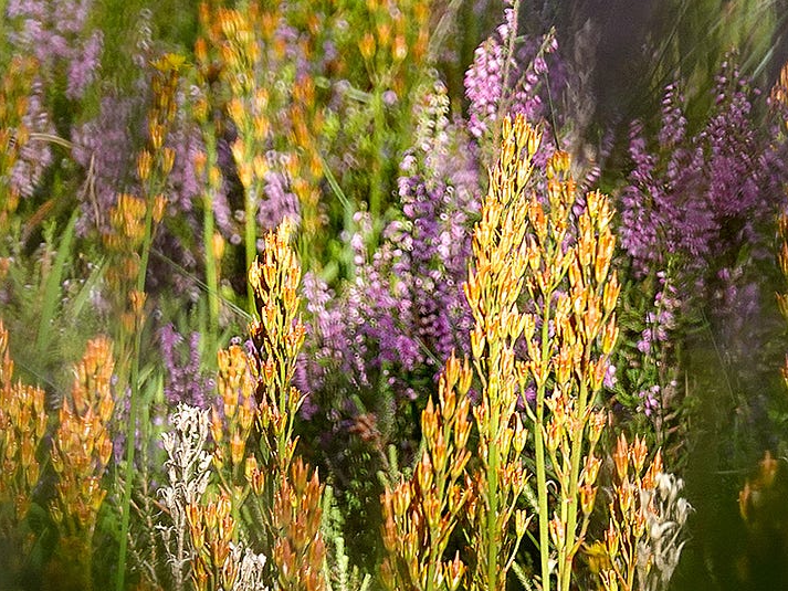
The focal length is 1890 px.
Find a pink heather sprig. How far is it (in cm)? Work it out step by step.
Pixel: (707, 223)
Edges: (643, 412), (753, 84)
Apparent size = sqrt((753 - 643)**2 + (412 - 84)**2) = 346 px
Actual size ~ 10.6 cm
Depth = focal length * actual size / apparent size = 1890 * 10.6 / 346 = 57.9 cm
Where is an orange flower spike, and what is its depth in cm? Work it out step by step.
Pixel: (85, 443)
Edges: (73, 537), (96, 337)
Apparent size = sqrt((96 - 73)**2 + (537 - 337)**2) = 201 px
Actual size ~ 6.7 cm
Depth = focal length * actual size / apparent size = 1890 * 6.7 / 201 = 63.0 cm
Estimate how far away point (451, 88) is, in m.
0.635
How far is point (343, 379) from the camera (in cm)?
63.8
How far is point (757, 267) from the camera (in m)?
0.571
